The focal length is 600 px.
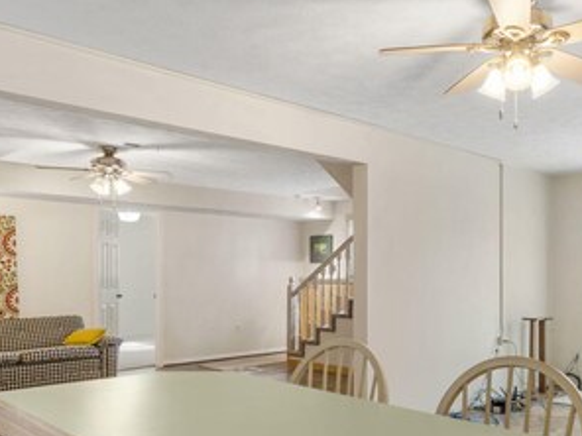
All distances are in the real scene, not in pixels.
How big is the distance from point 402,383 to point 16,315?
492cm

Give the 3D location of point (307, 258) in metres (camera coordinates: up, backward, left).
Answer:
(-0.69, -9.95, -0.32)

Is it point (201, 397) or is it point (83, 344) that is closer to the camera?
point (201, 397)

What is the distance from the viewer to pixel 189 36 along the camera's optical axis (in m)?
3.08

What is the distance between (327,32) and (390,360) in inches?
102

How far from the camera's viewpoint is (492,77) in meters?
2.56

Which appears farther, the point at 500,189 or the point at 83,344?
the point at 83,344

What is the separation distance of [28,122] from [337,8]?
3.08m

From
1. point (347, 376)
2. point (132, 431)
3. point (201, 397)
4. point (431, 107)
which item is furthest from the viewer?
point (347, 376)

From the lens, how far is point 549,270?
20.8 ft

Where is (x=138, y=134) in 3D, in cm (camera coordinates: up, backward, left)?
(65, -517, 118)

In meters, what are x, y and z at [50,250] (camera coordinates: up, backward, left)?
(-0.44, -7.84, 2.86)

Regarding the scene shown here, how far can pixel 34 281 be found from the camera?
7692 mm

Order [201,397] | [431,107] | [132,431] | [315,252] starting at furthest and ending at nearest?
[315,252] > [431,107] > [201,397] > [132,431]

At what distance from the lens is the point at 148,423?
153cm

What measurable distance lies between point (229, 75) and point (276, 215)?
207 inches

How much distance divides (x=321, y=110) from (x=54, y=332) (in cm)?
461

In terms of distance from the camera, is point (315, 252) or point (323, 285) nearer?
point (323, 285)

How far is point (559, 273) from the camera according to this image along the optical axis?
6271 mm

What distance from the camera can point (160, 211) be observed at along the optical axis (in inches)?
331

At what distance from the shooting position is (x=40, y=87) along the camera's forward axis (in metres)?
3.17

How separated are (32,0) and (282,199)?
20.2 ft

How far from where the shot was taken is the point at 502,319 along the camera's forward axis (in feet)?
18.5
